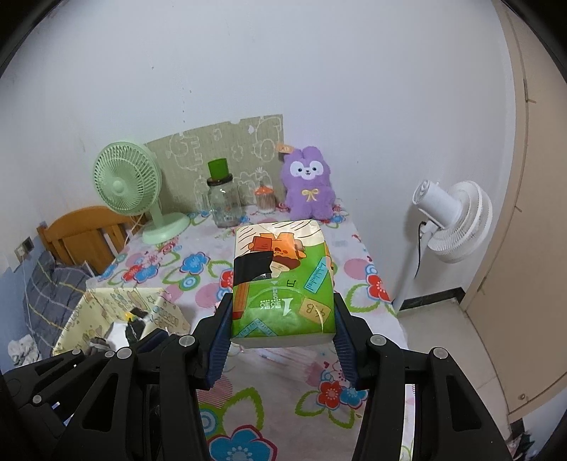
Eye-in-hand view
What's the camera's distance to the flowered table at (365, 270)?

The depth is 15.9 inches.

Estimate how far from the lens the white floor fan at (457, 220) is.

I'd estimate 19.7 inches.

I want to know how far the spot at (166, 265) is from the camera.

I'd say 18.9 inches.

